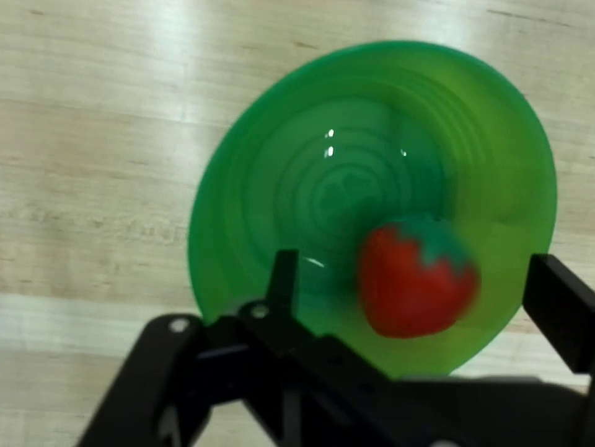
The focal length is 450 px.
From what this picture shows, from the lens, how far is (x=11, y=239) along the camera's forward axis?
0.628ft

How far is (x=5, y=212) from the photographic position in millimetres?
188

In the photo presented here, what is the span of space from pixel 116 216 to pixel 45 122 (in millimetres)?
43

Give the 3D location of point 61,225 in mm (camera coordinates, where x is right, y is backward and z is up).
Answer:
(-94, -190, -1)

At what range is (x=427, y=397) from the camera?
0.084 m

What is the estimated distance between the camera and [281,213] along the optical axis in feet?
0.609

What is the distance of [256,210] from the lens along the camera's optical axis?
0.185 m

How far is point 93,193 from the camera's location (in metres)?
0.187

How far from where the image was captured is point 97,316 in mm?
202

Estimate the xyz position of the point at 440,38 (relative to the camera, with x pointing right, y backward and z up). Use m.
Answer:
(0.056, -0.173, 0.072)

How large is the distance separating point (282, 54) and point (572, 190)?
13.8cm

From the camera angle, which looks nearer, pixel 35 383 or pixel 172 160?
pixel 172 160

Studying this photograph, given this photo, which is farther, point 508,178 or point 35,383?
point 35,383

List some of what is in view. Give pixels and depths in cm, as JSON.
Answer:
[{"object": "strawberry", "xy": [416, 286], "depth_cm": 15.9}, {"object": "green bowl", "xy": [509, 180], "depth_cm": 18.3}]

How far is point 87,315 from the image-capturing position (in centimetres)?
20.2

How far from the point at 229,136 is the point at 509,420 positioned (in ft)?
0.441

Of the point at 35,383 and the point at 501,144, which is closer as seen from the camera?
the point at 501,144

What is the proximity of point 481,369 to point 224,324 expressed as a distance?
15.5cm
